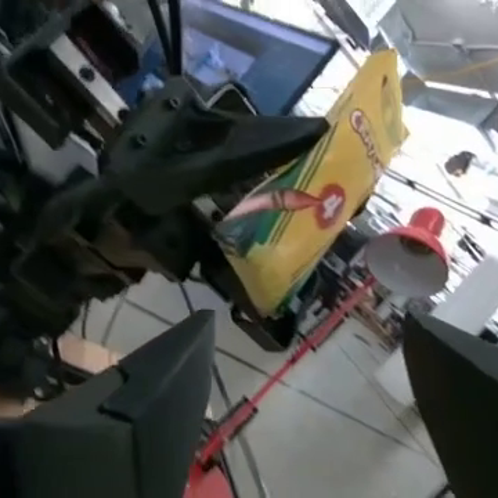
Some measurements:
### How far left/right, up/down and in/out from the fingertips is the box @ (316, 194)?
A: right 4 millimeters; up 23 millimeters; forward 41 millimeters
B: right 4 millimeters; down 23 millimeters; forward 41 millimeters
A: right 4 millimeters; up 23 millimeters; forward 41 millimeters

